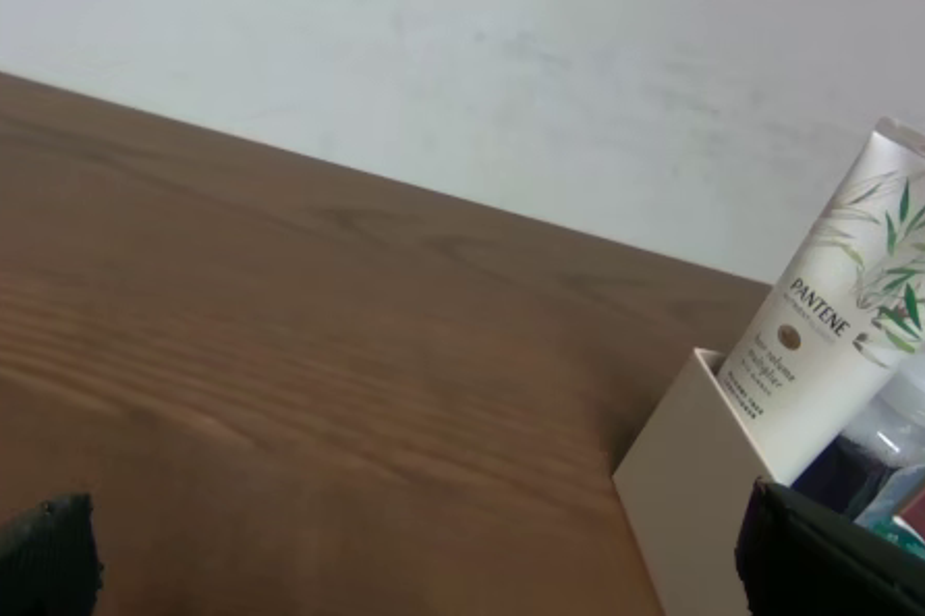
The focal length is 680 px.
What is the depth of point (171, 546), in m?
0.262
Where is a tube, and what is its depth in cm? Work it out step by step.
Pixel: (919, 233)
Edges: (808, 238), (920, 346)
Apparent span = sqrt((920 - 808)**2 + (346 - 238)**2) = 156 px
Actual span ~ 5.6 cm
Depth = focal length * actual span / apparent span = 680 * 5.6 / 156 = 24.4 cm
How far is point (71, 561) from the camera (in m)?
0.091
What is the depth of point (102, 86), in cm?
57.7
